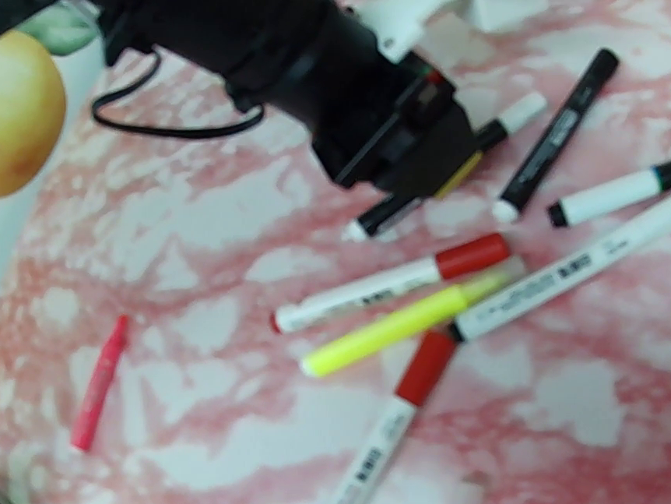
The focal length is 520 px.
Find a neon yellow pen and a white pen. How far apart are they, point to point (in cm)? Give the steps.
Neon yellow pen: at (437, 308), depth ≈ 26.6 cm
White pen: at (669, 213), depth ≈ 21.9 cm
Difference across the image ≈ 12.5 cm
Depth difference = 26.6 − 21.9 = 4.7 cm
Distance = √(difference across the image² + depth difference²) = √(12.5² + 4.7²) = 13.4 cm
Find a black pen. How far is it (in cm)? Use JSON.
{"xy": [542, 158], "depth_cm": 26.3}
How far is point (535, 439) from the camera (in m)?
0.231
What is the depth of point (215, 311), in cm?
35.7
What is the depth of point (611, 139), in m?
0.260
